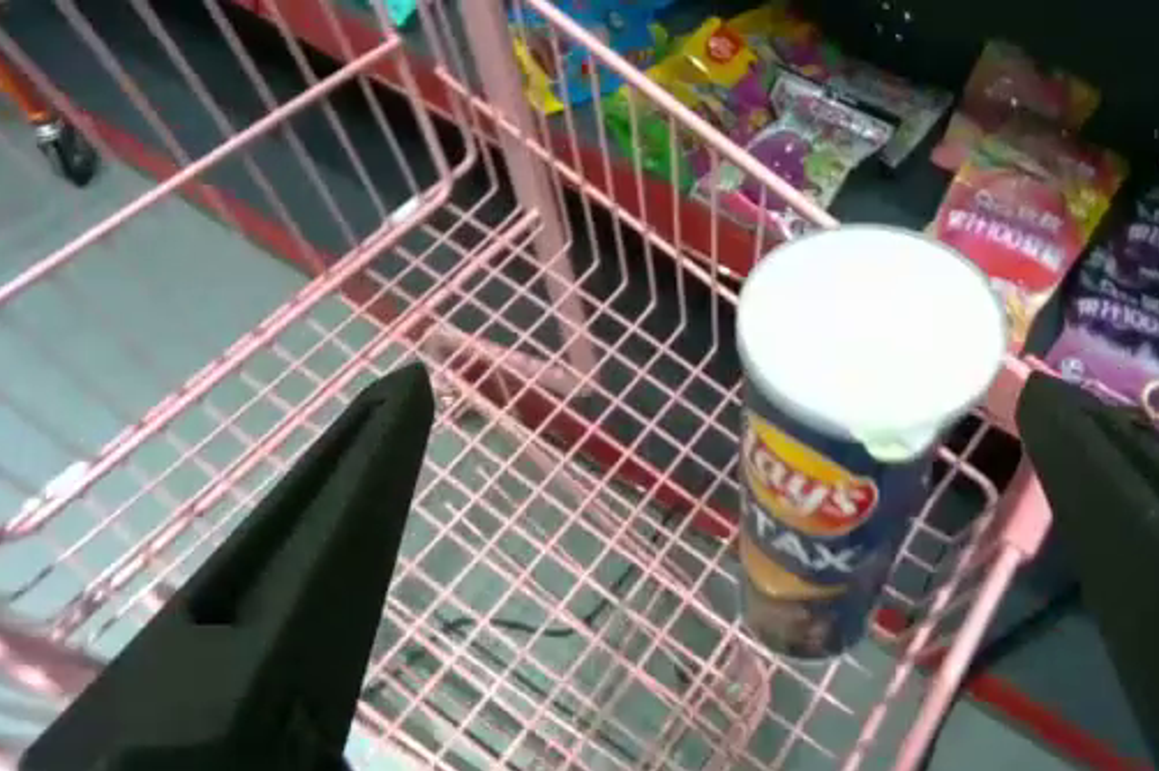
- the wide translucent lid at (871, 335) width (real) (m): 0.066
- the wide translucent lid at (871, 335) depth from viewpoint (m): 0.188
